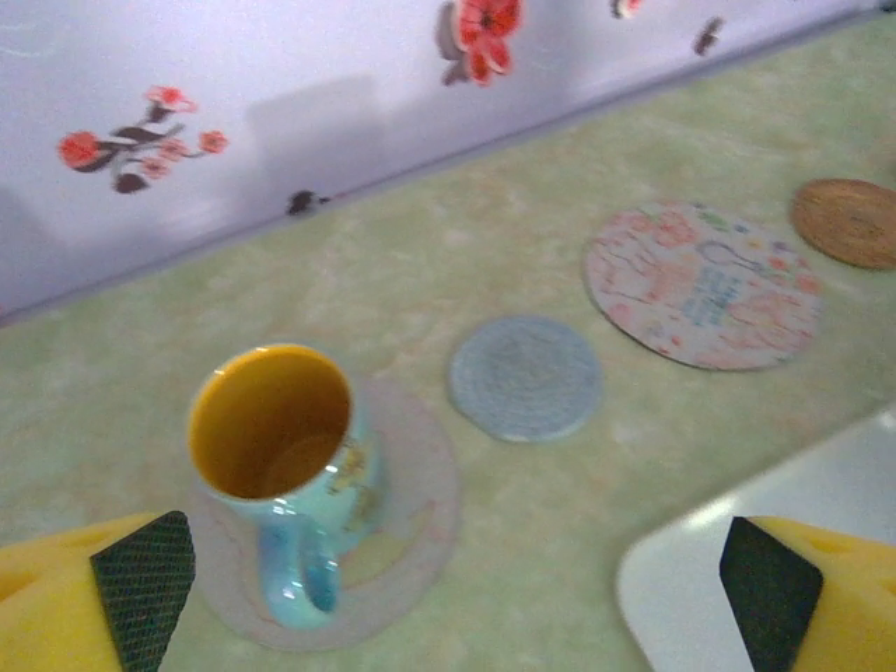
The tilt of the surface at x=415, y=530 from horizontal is 1°.
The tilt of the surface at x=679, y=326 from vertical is 90°.
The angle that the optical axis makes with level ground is 56°.
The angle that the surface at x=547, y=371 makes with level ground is 0°.
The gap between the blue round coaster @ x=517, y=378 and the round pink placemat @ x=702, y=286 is 35 mm.
